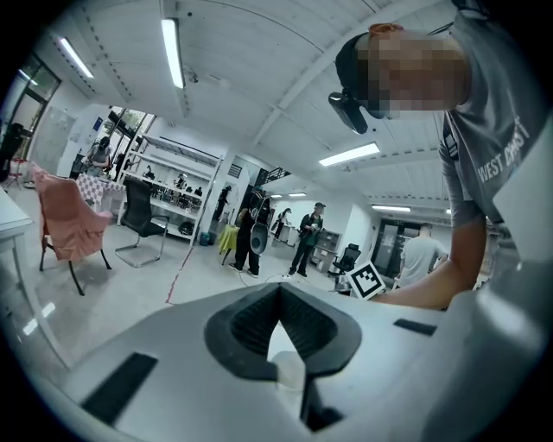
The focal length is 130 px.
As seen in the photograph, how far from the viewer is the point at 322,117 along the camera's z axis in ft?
5.511

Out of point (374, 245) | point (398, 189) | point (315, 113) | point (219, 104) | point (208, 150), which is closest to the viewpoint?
point (315, 113)

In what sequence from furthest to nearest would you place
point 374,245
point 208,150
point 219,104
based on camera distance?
point 208,150 → point 374,245 → point 219,104

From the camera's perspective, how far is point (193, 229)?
2267mm

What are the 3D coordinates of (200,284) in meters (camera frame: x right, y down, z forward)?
(-0.911, 0.760, 1.319)

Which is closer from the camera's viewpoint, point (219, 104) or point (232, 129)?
point (219, 104)

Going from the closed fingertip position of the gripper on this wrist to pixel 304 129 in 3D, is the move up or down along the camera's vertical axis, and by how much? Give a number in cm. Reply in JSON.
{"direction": "up", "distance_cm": 170.6}

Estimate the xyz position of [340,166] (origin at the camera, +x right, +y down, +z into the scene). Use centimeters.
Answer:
(148.2, -130.2, 283.5)

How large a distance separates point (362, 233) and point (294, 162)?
321.1 cm

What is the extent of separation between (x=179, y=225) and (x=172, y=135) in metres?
6.061

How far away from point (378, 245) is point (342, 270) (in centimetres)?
274.3

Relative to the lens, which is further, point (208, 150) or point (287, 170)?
point (208, 150)

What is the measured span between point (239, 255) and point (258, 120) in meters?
2.557

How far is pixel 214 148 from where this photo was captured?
242.82 inches

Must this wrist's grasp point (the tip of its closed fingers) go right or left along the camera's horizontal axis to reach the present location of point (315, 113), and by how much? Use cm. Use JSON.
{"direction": "right", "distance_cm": 57.1}

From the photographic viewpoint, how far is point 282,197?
5733 mm

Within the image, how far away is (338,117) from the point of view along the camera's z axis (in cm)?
157.2

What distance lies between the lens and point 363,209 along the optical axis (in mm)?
3802

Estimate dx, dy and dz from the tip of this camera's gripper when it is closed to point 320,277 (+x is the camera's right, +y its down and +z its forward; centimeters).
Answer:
(103.9, 138.4, 291.9)

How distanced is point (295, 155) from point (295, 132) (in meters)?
0.845

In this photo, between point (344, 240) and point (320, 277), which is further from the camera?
point (344, 240)

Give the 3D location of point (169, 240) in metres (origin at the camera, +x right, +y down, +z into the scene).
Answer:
(-2.047, 0.383, 2.041)

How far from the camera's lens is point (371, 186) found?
3152mm

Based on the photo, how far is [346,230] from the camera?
11.753 ft

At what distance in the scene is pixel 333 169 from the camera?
9.888 ft

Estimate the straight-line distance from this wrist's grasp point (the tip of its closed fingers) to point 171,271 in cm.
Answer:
184.4

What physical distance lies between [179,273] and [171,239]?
1207 mm
